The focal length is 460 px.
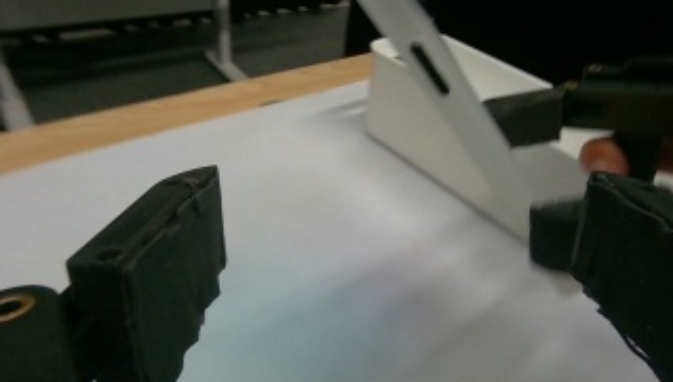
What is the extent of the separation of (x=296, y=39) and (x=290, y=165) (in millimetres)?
2016

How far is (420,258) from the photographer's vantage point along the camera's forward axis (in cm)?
34.9

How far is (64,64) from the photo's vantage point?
1792 millimetres

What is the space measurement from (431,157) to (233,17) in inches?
85.40

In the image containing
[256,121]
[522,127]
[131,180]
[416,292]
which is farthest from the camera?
[256,121]

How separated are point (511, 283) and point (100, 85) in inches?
69.30

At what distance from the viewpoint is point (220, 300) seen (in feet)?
0.988

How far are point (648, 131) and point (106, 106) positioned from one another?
1729 millimetres

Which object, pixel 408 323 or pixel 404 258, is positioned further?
pixel 404 258

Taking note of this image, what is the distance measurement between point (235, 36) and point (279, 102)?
185.5cm

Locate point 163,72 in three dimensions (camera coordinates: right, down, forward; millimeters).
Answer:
(-688, -472, 1849)

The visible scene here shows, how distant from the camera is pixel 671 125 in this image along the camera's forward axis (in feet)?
0.573

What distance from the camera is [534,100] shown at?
0.636ft

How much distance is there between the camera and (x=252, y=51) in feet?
6.919

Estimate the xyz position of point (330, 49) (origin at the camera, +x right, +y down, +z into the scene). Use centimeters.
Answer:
(-2.9, -69.7, 224.7)

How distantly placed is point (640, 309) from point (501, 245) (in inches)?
12.08

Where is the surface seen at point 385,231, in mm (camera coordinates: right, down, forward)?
(39, 32, 369)

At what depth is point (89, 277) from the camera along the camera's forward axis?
6.5 cm

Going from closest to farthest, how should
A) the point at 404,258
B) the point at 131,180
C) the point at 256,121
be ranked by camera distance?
the point at 404,258
the point at 131,180
the point at 256,121

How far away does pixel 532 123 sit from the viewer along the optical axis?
19.8 centimetres

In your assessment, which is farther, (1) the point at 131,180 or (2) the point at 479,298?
(1) the point at 131,180

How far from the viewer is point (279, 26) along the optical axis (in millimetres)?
2386

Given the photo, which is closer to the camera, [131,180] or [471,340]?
[471,340]
